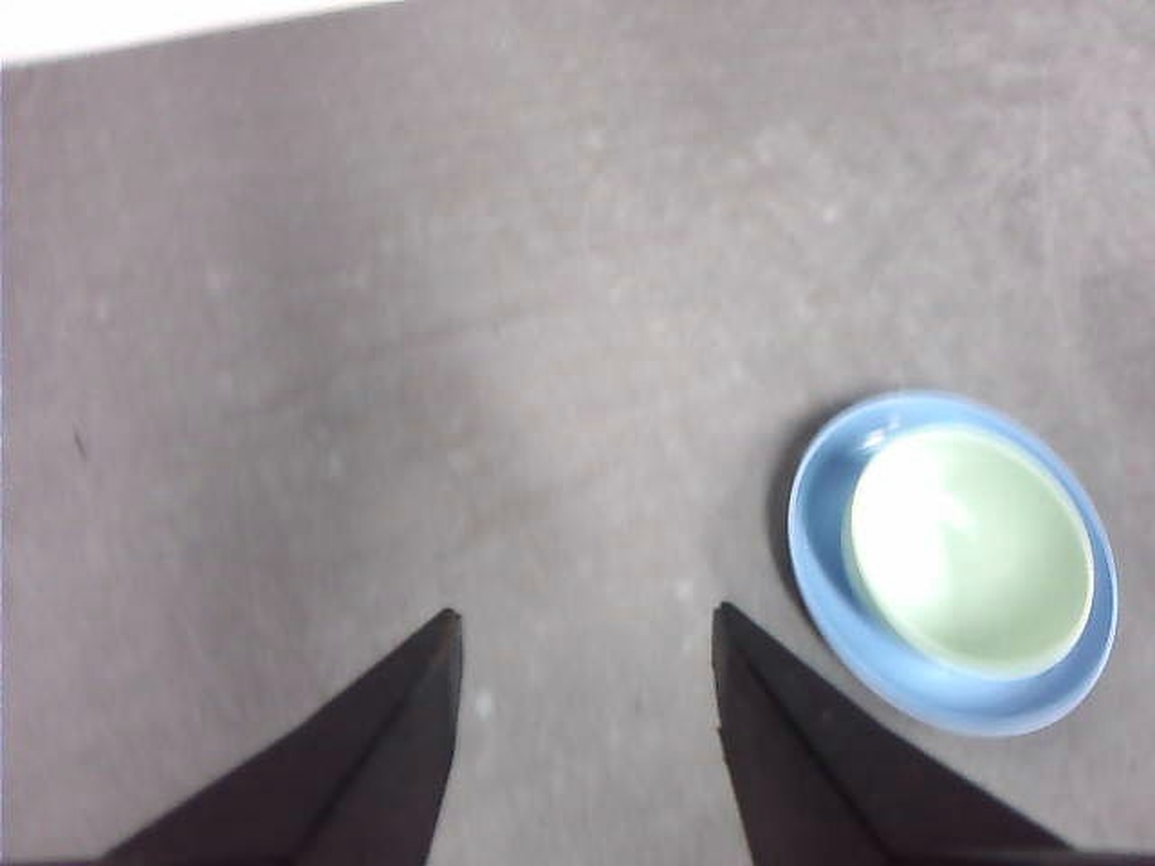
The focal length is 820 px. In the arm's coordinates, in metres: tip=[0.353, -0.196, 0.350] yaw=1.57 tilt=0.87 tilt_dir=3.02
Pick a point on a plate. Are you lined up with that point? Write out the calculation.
Plate: at (822, 543)
Going straight down, the gripper lands at: (505, 808)
Gap right in the picture: about 0.181 m
Gap up in the picture: about 0.145 m
Picture right, in the arm's axes = (cos(yaw), sin(yaw)) = (cos(1.57), sin(1.57)) = (0.001, 1.000)
Picture up, in the arm's axes = (-sin(yaw), cos(yaw)) = (-1.000, 0.001)
Move = gap right * picture right + gap up * picture up = 0.181 * (0.001, 1.000) + 0.145 * (-1.000, 0.001) = (-0.145, 0.181) m
Target = tip + move = (0.353, -0.196) + (-0.145, 0.181) = (0.208, -0.015) m
Length of the move = sqrt((-0.145)^2 + 0.181^2) = 0.232 m
Lined up (within 0.02 m)? 0.232 >= 0.02, so no
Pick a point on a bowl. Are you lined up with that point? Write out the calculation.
Bowl: at (970, 551)
Going straight down, the gripper lands at: (505, 808)
Gap right in the picture: about 0.276 m
Gap up in the picture: about 0.146 m
Picture right, in the arm's axes = (cos(yaw), sin(yaw)) = (cos(1.57), sin(1.57)) = (0.001, 1.000)
Picture up, in the arm's axes = (-sin(yaw), cos(yaw)) = (-1.000, 0.001)
Move = gap right * picture right + gap up * picture up = 0.276 * (0.001, 1.000) + 0.146 * (-1.000, 0.001) = (-0.146, 0.276) m
Target = tip + move = (0.353, -0.196) + (-0.146, 0.276) = (0.207, 0.080) m
Length of the move = sqrt((-0.146)^2 + 0.276^2) = 0.312 m
Lined up (within 0.02 m)? 0.312 >= 0.02, so no
